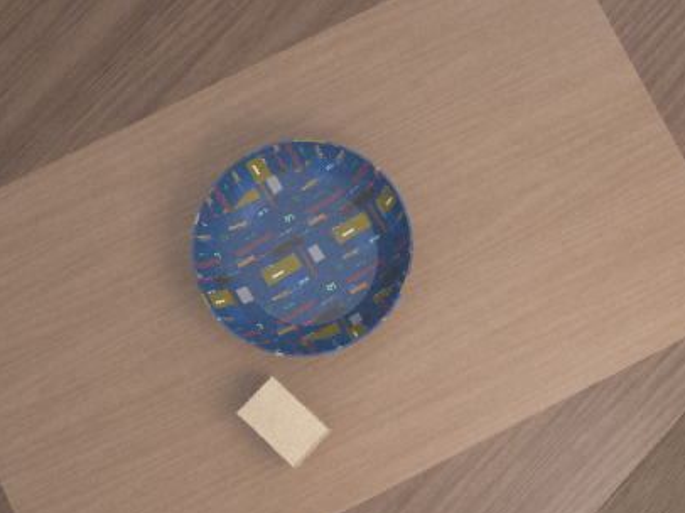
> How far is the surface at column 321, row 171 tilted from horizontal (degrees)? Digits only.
46
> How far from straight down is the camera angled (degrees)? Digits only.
12
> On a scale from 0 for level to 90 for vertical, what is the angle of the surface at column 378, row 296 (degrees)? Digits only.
46
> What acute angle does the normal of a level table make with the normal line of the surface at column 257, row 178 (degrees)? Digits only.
52
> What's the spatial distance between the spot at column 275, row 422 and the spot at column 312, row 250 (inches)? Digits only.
6
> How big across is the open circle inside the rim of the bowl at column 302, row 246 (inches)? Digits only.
7
